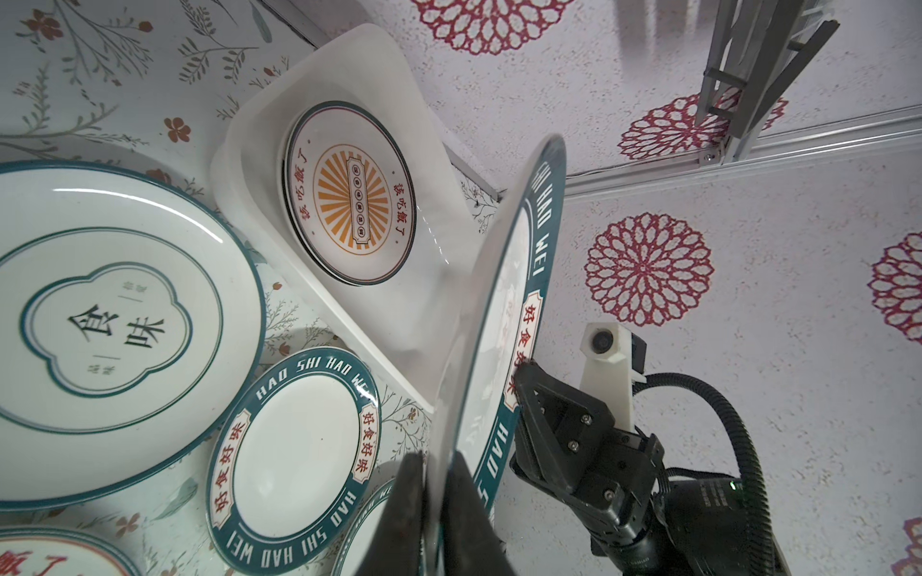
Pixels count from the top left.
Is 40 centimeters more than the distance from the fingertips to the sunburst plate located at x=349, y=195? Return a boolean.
true

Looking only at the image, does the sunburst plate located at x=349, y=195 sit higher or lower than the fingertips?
higher

